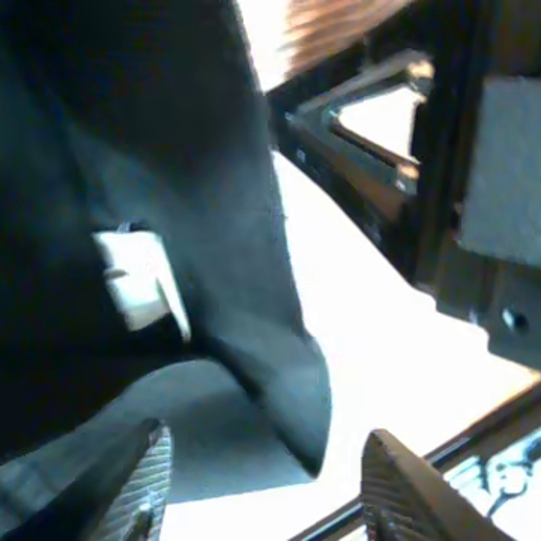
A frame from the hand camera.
- If the hand keeps moving straight where it points, how far until the fingertips are level with the black cloth at 8,125? (in mm) A rough figure will do. Digits only.
= 73
- How far should the hand move laterally to line up with the black cloth at 8,125? (in mm) A rough figure will do. Digits only. Count right as positive.
= -74
